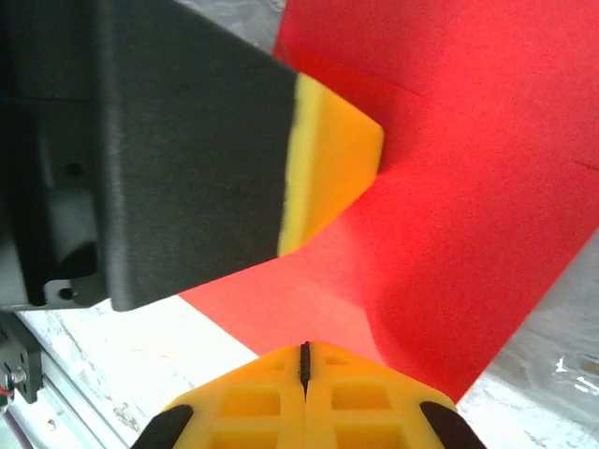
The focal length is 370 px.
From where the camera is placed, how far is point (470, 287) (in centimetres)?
9.3

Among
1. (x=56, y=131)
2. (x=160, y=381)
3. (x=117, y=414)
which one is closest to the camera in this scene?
(x=56, y=131)

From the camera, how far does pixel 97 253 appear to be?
74mm

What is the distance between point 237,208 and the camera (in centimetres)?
6.9

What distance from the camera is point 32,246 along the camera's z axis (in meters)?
0.07

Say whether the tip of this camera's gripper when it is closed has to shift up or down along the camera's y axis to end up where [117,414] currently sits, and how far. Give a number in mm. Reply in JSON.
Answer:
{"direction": "down", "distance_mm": 90}

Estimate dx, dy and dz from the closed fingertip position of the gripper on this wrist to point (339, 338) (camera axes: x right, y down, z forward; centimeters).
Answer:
(1.2, 0.2, 2.8)

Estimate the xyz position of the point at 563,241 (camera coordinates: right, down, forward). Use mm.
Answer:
(58, 4, 80)

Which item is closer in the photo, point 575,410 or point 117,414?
point 575,410

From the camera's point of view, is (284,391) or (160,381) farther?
(160,381)

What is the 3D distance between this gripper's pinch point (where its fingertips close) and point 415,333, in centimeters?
3.4

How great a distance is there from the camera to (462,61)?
83mm

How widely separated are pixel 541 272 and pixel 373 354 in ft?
0.18

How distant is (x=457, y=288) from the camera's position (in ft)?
0.31

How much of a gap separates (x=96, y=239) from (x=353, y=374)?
0.06 m

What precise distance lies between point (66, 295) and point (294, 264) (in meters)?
0.07

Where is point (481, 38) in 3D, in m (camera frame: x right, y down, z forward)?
(0.040, -0.041, 0.080)

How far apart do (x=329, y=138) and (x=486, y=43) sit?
4.3 cm

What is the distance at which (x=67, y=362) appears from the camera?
26.9cm

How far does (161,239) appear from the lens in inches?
2.62

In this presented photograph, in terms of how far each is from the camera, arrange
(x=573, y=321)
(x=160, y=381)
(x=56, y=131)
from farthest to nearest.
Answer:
(x=160, y=381), (x=573, y=321), (x=56, y=131)

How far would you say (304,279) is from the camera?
12.4 cm

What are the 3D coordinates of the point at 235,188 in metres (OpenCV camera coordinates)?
(-0.012, -0.007, 0.067)

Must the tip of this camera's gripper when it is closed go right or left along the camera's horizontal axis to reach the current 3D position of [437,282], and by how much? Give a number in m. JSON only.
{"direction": "right", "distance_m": 0.036}

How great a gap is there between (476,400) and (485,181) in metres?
0.06

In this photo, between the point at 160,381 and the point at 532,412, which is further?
the point at 160,381
